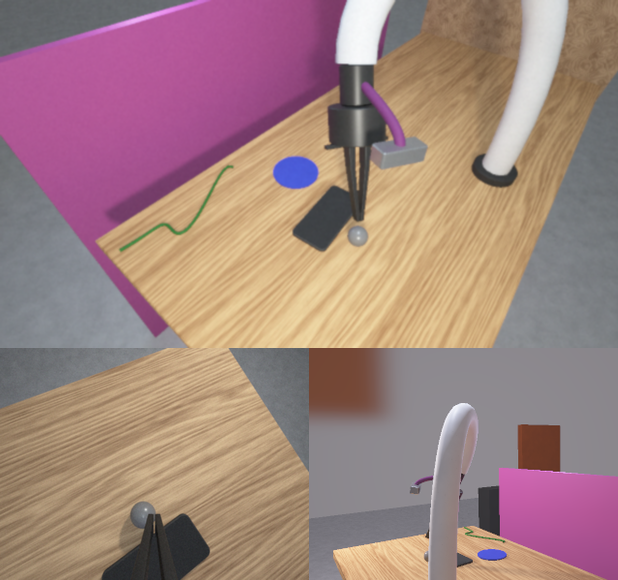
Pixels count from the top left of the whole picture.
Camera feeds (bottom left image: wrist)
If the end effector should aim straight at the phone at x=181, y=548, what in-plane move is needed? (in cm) Just 4.0 centimeters right and 8.1 centimeters down.
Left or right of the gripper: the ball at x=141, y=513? My answer: left.
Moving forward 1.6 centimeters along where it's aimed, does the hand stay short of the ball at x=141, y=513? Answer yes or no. Yes
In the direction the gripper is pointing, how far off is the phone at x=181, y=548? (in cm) Still 4.1 centimeters.
